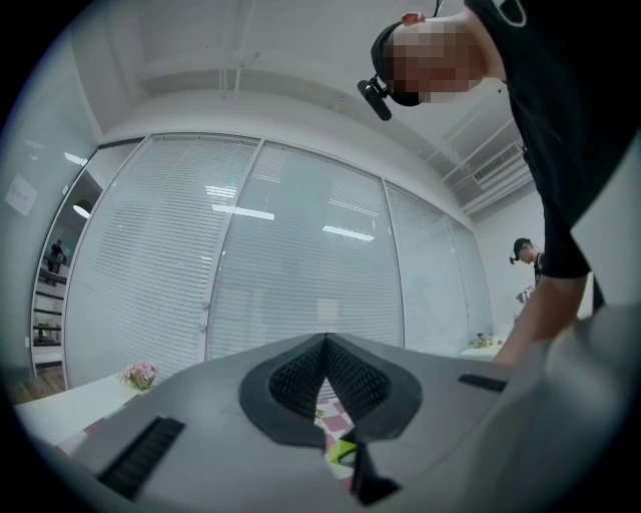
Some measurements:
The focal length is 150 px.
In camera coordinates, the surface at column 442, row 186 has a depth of 2.0 m.
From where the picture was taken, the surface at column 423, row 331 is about 0.9 m away.
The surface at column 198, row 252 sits 0.6 m from the camera.
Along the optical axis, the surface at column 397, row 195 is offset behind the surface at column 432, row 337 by 0.4 m.
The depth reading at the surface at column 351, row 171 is 1.2 m.
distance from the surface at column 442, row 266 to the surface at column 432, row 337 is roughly 0.7 m
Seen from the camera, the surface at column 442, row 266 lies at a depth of 1.3 m.
